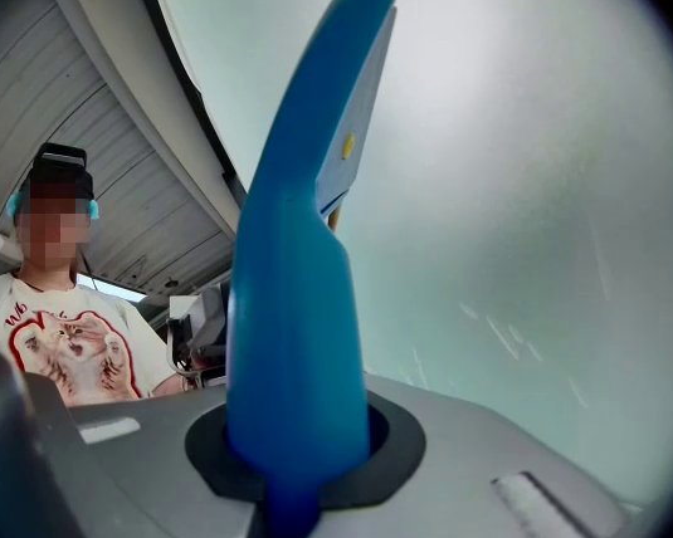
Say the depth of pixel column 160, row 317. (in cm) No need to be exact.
The camera is 237 centimetres from pixel column 160, row 317.

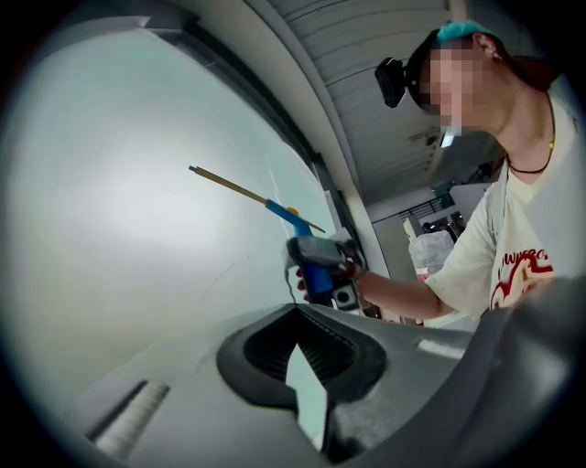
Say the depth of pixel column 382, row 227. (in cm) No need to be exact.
The camera is 174 centimetres from pixel column 382, row 227.

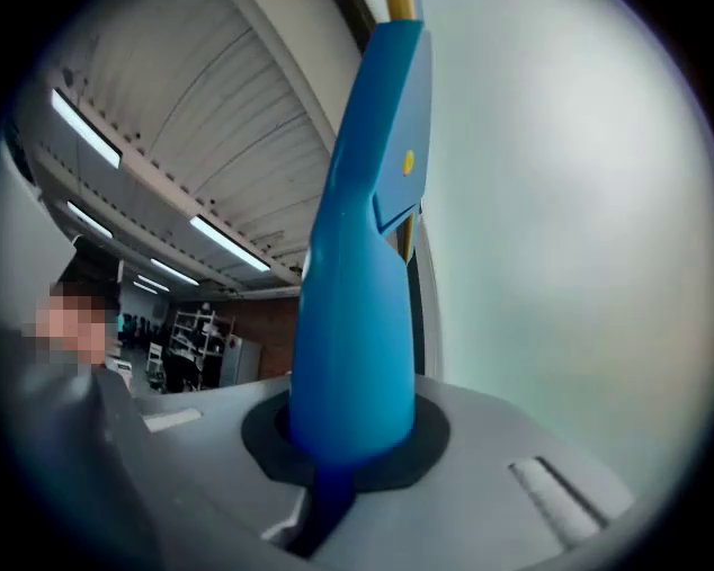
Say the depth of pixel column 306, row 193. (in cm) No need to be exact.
The camera is 147 centimetres from pixel column 306, row 193.

